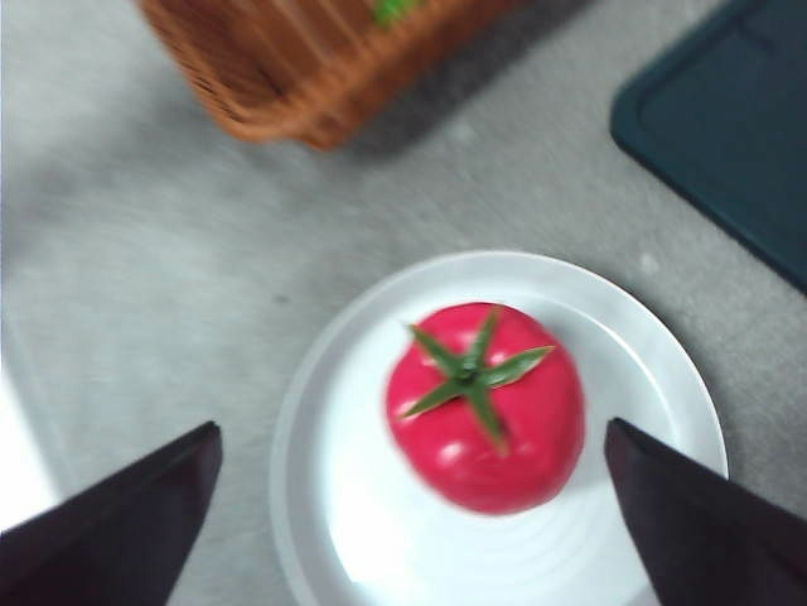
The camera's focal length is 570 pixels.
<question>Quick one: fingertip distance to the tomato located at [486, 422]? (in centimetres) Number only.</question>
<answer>7.3</answer>
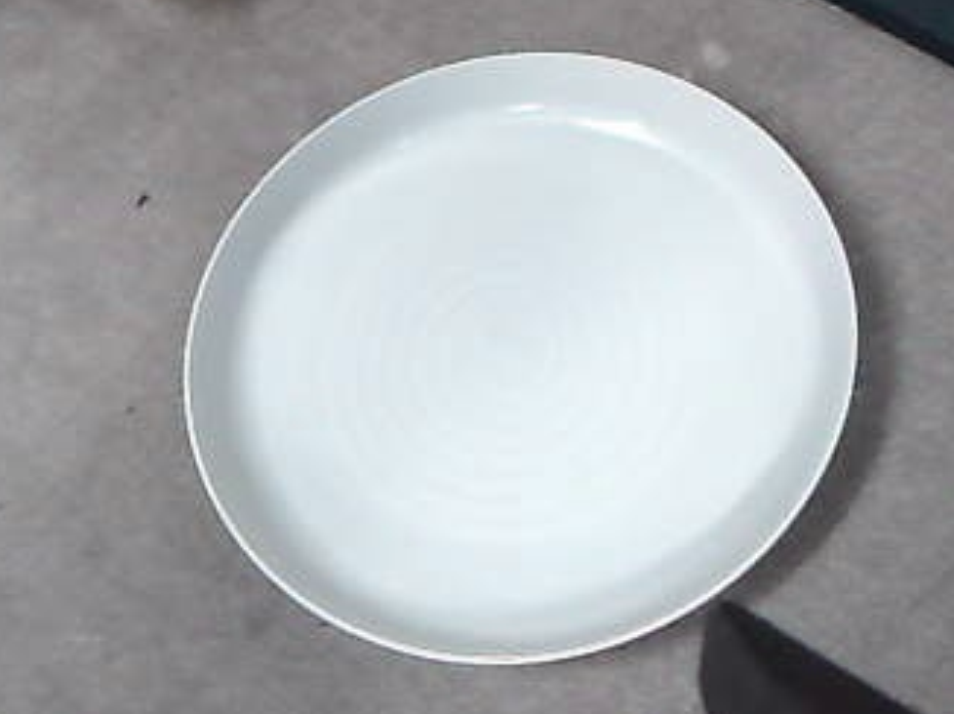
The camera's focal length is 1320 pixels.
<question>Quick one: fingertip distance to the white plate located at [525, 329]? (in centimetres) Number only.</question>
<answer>26.6</answer>
